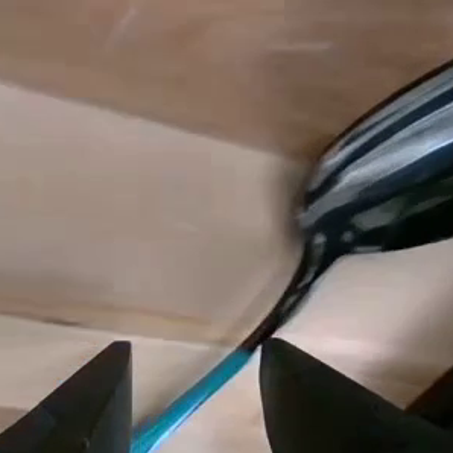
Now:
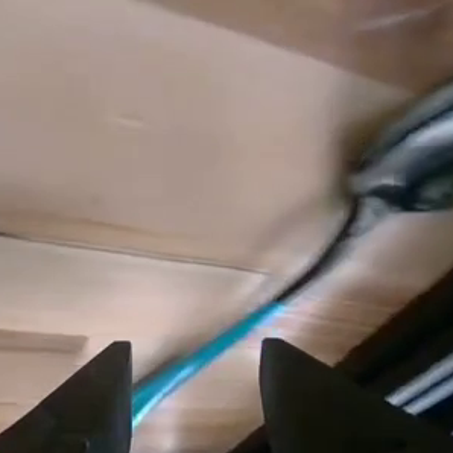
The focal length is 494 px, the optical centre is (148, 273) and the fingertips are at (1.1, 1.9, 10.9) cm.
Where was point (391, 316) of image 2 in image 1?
[420, 395]
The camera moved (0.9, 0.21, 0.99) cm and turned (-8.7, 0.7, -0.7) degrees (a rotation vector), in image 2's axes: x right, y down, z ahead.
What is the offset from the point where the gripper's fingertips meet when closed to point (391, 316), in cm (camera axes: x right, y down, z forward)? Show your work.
In image 1: (420, 395)
Lens distortion: small, but the shift is too small to rely on once the turn is undone
Depth by eye ≈ 13.9 cm
Right of the camera = (x − centre x) × depth / focal length = (391 − 148) × 13.9 / 494 = 6.8 cm
Down from the camera = (y − centre y) × depth / focal length = (316 − 273) × 13.9 / 494 = 1.2 cm
From the fingertips = (right, down, depth) − fingertips = (6.8, 1.2, 13.9) − (1.1, 1.9, 10.9) = (5.7, -0.7, 3.0) cm
Between the fingers? no
